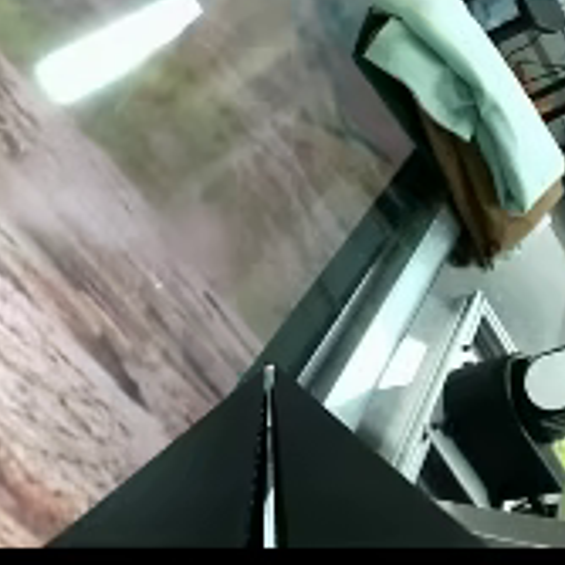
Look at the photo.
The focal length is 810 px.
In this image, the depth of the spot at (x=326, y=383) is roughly 70.7cm.
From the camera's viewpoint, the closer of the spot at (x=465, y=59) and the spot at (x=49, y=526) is the spot at (x=49, y=526).
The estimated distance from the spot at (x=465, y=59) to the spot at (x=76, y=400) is 61.8cm.
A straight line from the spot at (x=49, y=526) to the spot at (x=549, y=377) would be 47.2cm long.
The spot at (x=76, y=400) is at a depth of 50.6cm.
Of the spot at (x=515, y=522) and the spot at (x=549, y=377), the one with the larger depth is the spot at (x=549, y=377).
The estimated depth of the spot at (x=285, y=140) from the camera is 76.9cm.
